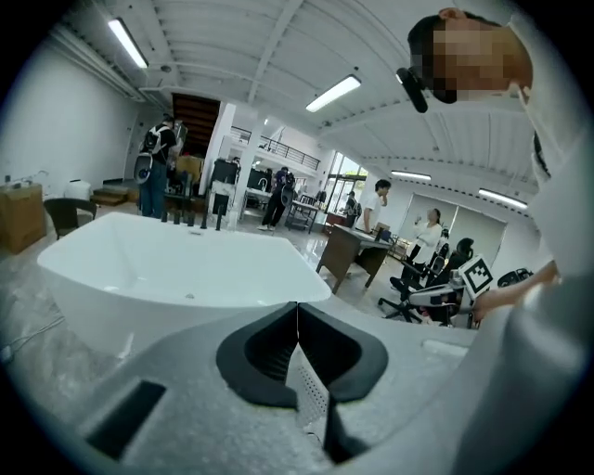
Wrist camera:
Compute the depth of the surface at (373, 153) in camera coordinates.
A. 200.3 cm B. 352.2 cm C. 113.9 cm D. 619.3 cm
B

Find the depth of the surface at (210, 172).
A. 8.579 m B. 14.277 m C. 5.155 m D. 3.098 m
D

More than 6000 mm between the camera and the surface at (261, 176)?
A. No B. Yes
A

